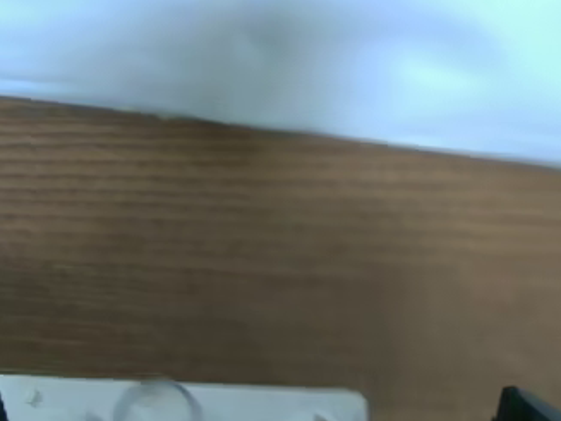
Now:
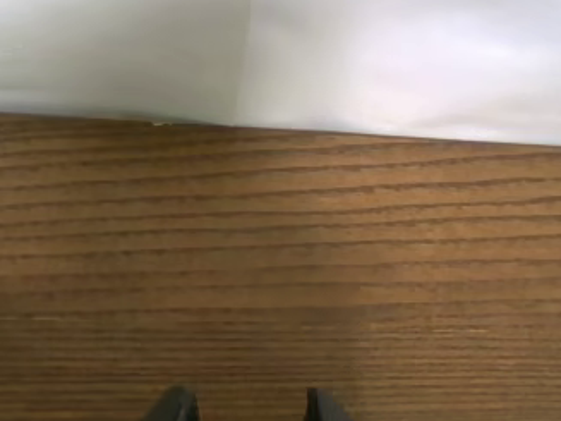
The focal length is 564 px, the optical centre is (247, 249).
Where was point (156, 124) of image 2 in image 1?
[163, 118]
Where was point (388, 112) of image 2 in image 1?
[353, 120]
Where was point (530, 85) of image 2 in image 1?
[468, 105]
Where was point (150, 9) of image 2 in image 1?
[159, 27]
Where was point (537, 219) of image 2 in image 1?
[474, 217]
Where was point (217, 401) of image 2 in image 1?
[192, 340]
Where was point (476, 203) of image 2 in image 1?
[422, 200]
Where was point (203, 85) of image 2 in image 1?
[201, 88]
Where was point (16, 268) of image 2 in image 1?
[41, 226]
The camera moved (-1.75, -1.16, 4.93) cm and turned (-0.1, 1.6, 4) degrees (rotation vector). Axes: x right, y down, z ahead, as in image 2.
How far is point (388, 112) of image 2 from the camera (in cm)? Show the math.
In image 1: (353, 120)
Lens distortion: small
Without the rotation = (353, 120) rotated by (0.1, -1.6, -4) degrees = (328, 113)
Parallax in x = 328 - 388 = -60 px
Pixels from centre = 328 - 247 = 81 px
Depth = (focal length * move right - pixels from centre * move ahead) / parallax = (564 * (-1.75) - 81 * 4.93) / (-60) = (-987 - 399.33) / (-60) = -1386.33 / (-60) = 23.1 cm
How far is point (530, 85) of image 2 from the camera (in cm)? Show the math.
In image 1: (468, 105)
Lens distortion: small
Without the rotation = (468, 105) rotated by (0.1, -1.6, -4) degrees = (440, 91)
Parallax in x = 440 - 530 = -90 px
Pixels from centre = 440 - 247 = 193 px
Depth = (focal length * move right - pixels from centre * move ahead) / parallax = (564 * (-1.75) - 193 * 4.93) / (-90) = (-987 - 951.49) / (-90) = -1938.49 / (-90) = 21.5 cm
